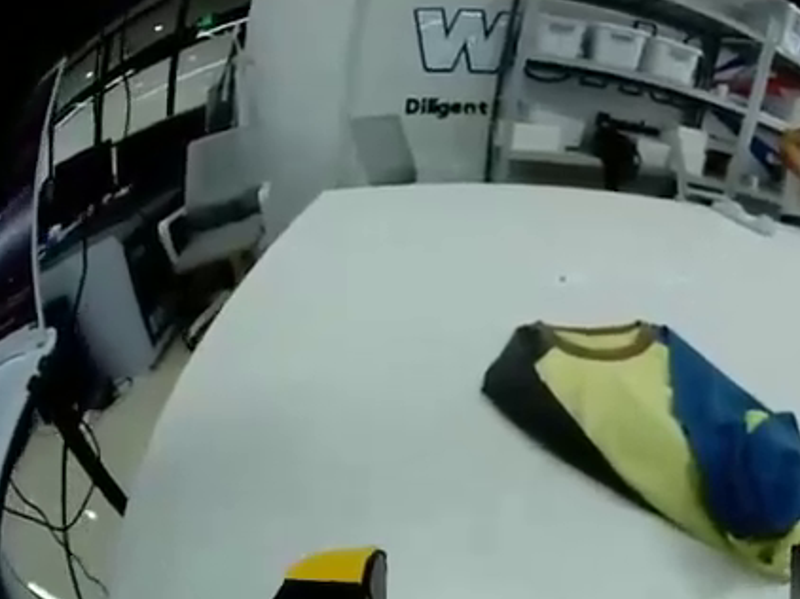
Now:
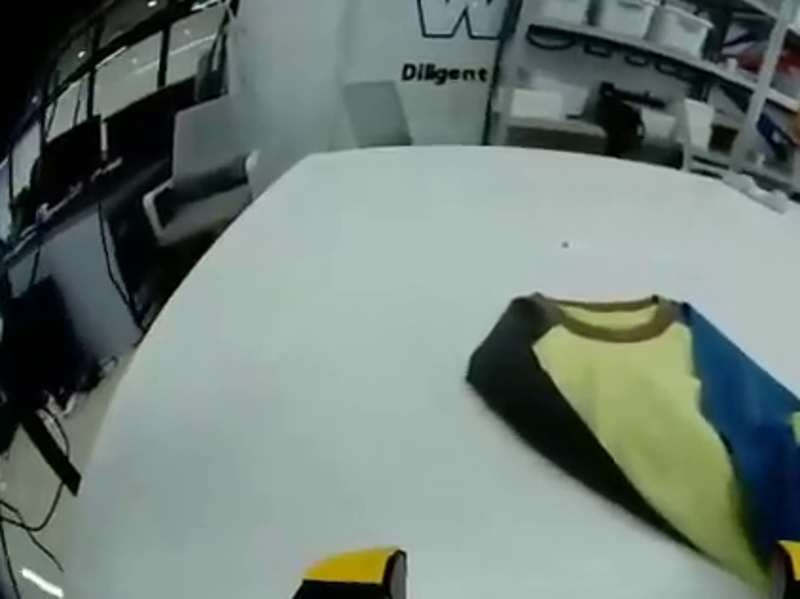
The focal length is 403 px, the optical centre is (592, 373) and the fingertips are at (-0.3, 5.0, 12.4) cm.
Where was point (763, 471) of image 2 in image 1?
[718, 457]
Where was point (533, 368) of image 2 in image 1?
[536, 383]
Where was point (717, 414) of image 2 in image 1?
[684, 414]
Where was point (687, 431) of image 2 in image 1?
[660, 429]
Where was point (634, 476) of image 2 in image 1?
[621, 470]
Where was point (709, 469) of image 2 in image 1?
[676, 458]
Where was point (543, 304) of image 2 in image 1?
[542, 330]
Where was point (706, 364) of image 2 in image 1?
[679, 376]
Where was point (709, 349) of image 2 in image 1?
[683, 364]
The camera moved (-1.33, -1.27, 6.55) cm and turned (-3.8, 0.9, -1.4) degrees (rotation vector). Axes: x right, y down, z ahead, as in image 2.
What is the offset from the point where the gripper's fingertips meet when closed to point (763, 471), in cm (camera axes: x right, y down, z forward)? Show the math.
In image 1: (718, 457)
Lens distortion: too large to triangulate
Depth by eye ≈ 20.8 cm
Right of the camera ≈ 9.6 cm
Down from the camera ≈ 5.5 cm
From the fingertips = (right, down, depth) - fingertips = (9.6, 5.5, 20.8) - (-0.3, 5.0, 12.4) = (9.9, 0.5, 8.4) cm
Between the fingers? no
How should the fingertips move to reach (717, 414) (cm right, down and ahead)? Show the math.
In image 1: (684, 414)
Lens distortion: small
Without the rotation = (684, 414) rotated by (3.8, -0.9, 1.4) degrees = (676, 389)
Parallax in x = 676 - 717 = -41 px
Pixels from centre = 676 - 592 = 84 px
Depth = (focal length · move right - pixels from centre · move ahead) / parallax = (403 · (-1.33) - 84 · 6.55) / (-41) = (-535.99 - 550.2) / (-41) = -1086.19 / (-41) = 26.5 cm
Right of the camera ≈ 8.6 cm
Down from the camera ≈ 2.8 cm
From the fingertips = (right, down, depth) - fingertips = (8.6, 2.8, 26.5) - (-0.3, 5.0, 12.4) = (8.9, -2.2, 14.1) cm
Between the fingers? no
